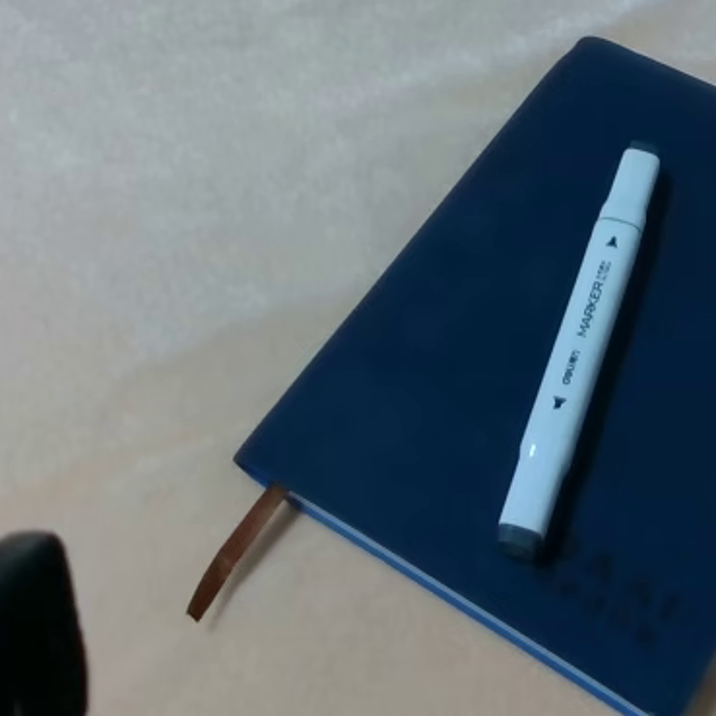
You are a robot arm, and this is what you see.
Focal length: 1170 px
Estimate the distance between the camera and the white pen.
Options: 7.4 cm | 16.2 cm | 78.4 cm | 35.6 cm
35.6 cm
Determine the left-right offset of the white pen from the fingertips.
Right by 1.4 cm
